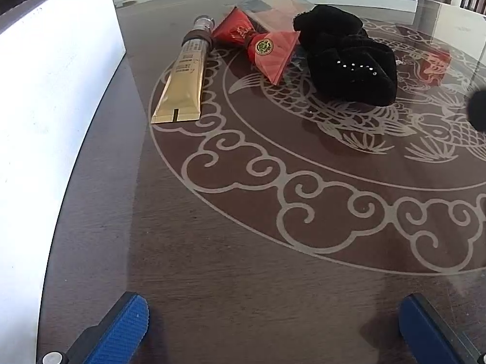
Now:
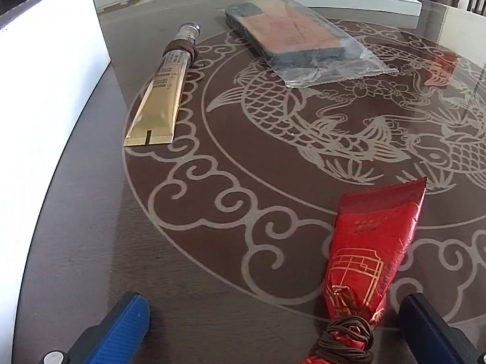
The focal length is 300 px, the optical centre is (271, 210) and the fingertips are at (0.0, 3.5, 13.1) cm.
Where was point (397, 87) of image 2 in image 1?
[399, 74]
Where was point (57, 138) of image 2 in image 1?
[82, 118]
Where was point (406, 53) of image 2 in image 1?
[405, 45]
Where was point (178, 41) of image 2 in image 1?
[197, 31]
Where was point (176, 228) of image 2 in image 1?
[211, 191]
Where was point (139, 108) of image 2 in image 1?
[164, 90]
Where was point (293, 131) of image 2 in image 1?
[310, 109]
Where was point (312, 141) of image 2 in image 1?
[329, 118]
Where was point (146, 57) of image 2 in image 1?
[159, 48]
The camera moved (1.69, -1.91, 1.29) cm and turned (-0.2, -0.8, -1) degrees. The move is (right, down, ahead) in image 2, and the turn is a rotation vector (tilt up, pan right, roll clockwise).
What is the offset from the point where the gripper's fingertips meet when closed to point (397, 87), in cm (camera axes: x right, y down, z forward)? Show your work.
Same point in image 1: (399, 74)
Lens distortion: too large to triangulate
Depth by eye ≈ 20.9 cm
Right of the camera ≈ 10.0 cm
Down from the camera ≈ -9.8 cm
Offset = (right, down, depth) - fingertips = (10.0, -9.8, 20.9) - (0.0, 3.5, 13.1) = (10.0, -13.3, 7.8) cm
Would the fingertips close on that exact spot? no
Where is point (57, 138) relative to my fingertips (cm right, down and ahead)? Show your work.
Same point in image 1: (82, 118)
Lens distortion: too large to triangulate
Depth by eye ≈ 16.2 cm
Right of the camera ≈ -14.7 cm
Down from the camera ≈ -4.9 cm
Offset = (right, down, depth) - fingertips = (-14.7, -4.9, 16.2) - (0.0, 3.5, 13.1) = (-14.7, -8.4, 3.1) cm
Would the fingertips close on that exact spot? no
